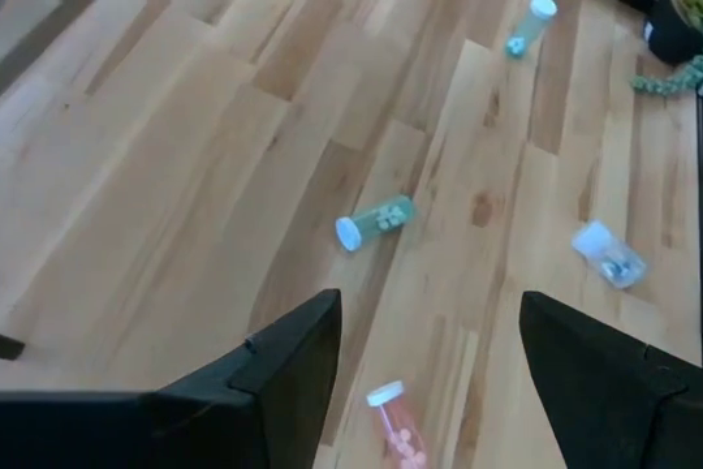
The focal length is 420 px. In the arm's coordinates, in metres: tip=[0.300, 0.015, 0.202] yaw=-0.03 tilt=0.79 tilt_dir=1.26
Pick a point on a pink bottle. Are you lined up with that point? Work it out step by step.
Pink bottle: at (385, 399)
Going straight down, the gripper lands at: (333, 378)
Gap right in the image ≈ 0.034 m
Gap up in the image ≈ -0.014 m
Image right, in the arm's axes = (cos(yaw), sin(yaw)) = (cos(-0.03), sin(-0.03)) = (1.000, -0.030)
Image up, in the arm's axes = (-sin(yaw), cos(yaw)) = (0.030, 1.000)
Move = gap right * image right + gap up * image up = 0.034 * (1.000, -0.030) + (-0.014) * (0.030, 1.000) = (0.034, -0.015) m
Goal = tip + move = (0.300, 0.015) + (0.034, -0.015) = (0.334, 0.000) m
Distance to move = sqrt(0.034^2 + (-0.015)^2) = 0.037 m
Lined up (within 0.02 m)? 0.037 >= 0.02, so no
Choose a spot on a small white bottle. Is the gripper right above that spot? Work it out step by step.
Small white bottle: at (613, 259)
Going straight down, the gripper lands at: (333, 378)
Gap right in the image ≈ 0.253 m
Gap up in the image ≈ 0.111 m
Image right, in the arm's axes = (cos(yaw), sin(yaw)) = (cos(-0.03), sin(-0.03)) = (1.000, -0.030)
Image up, in the arm's axes = (-sin(yaw), cos(yaw)) = (0.030, 1.000)
Move = gap right * image right + gap up * image up = 0.253 * (1.000, -0.030) + 0.111 * (0.030, 1.000) = (0.256, 0.103) m
Goal = tip + move = (0.300, 0.015) + (0.256, 0.103) = (0.556, 0.118) m
Distance to move = sqrt(0.256^2 + 0.103^2) = 0.276 m
Lined up (within 0.02 m)? 0.276 >= 0.02, so no
